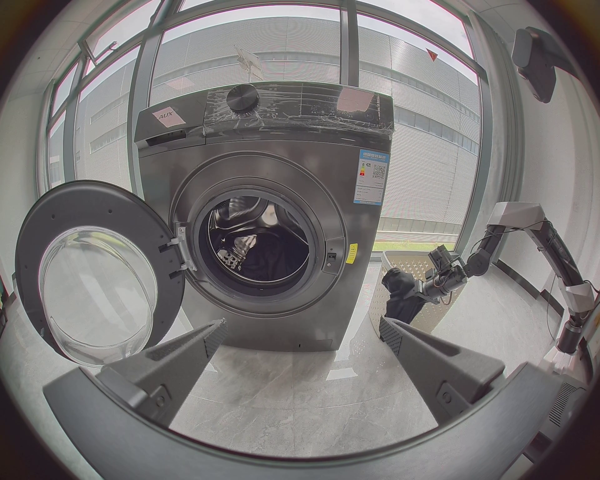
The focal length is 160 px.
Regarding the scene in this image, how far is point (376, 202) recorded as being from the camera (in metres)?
0.32

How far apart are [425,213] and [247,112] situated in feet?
4.95

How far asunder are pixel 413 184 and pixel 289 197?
1213 mm

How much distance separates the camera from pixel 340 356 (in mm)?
564

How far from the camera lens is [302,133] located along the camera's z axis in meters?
0.27

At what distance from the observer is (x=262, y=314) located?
1.546 feet

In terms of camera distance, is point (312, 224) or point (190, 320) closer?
point (312, 224)

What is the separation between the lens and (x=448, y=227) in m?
1.24

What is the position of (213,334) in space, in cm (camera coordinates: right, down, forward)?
(-5.0, 5.6, 7.9)

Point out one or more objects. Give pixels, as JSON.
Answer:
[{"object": "round door", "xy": [93, 269]}]

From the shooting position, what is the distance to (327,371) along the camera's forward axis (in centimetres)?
50.6

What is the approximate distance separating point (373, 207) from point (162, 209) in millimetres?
500

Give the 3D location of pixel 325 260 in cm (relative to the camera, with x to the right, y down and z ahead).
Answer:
(6.4, 5.3, 39.3)

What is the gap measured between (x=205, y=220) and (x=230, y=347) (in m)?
0.54

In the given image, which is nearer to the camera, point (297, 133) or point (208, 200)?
point (297, 133)

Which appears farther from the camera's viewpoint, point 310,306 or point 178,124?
point 310,306

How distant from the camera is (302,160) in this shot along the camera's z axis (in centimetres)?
29.0

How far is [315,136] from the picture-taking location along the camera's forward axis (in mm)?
269
